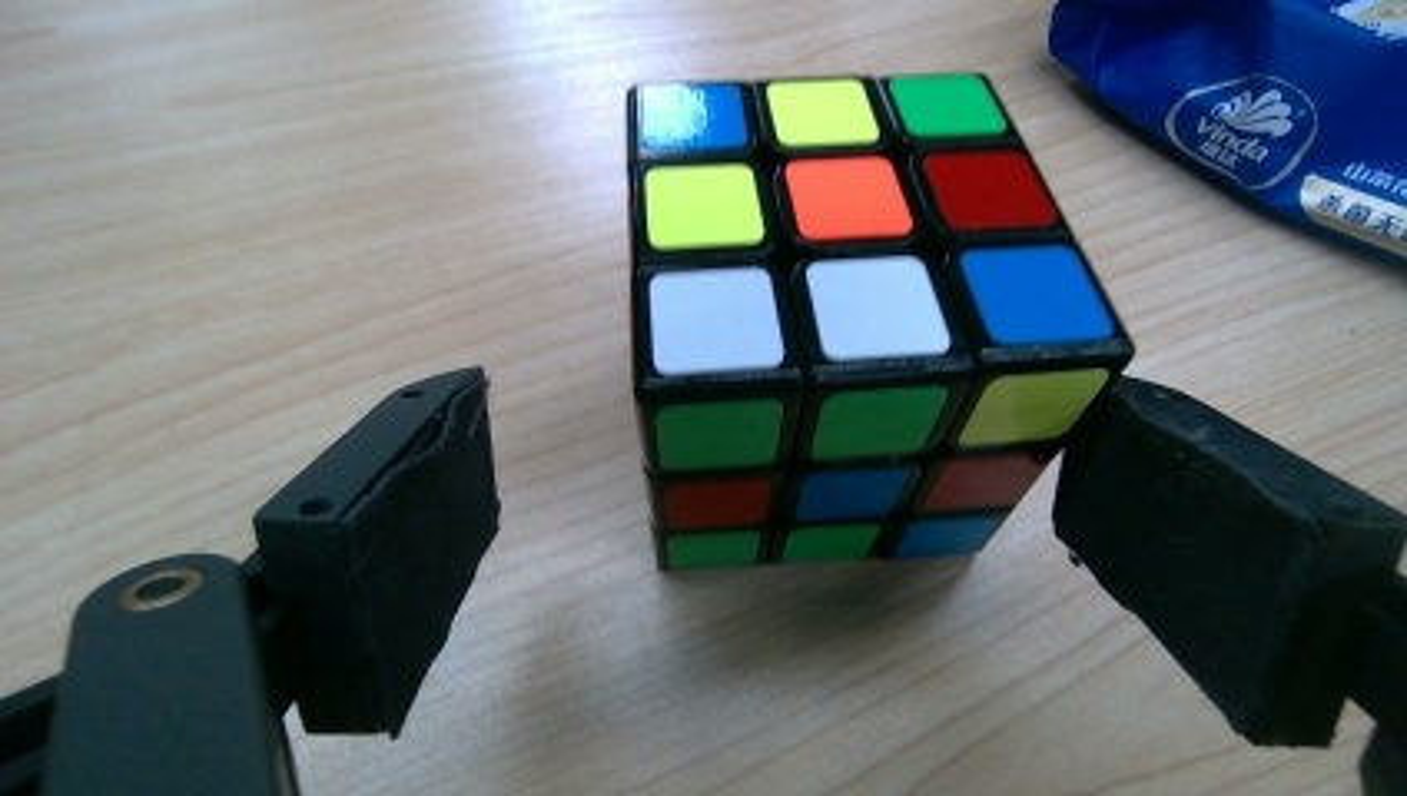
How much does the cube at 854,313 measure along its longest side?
7.5 centimetres.

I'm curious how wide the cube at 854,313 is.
4.9 centimetres.

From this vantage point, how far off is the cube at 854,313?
7.4 centimetres.

